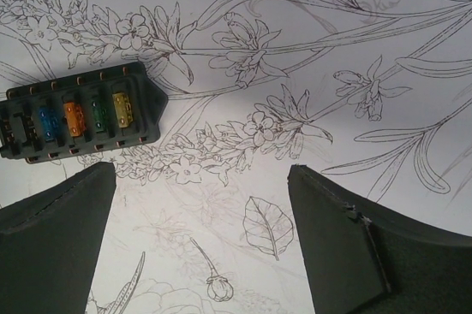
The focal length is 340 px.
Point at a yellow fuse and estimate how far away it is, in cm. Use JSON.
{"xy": [122, 107], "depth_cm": 18.7}
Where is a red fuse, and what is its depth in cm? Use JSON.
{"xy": [73, 111], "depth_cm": 18.9}
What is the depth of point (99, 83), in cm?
19.5
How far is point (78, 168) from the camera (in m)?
0.236
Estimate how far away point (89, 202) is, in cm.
11.7
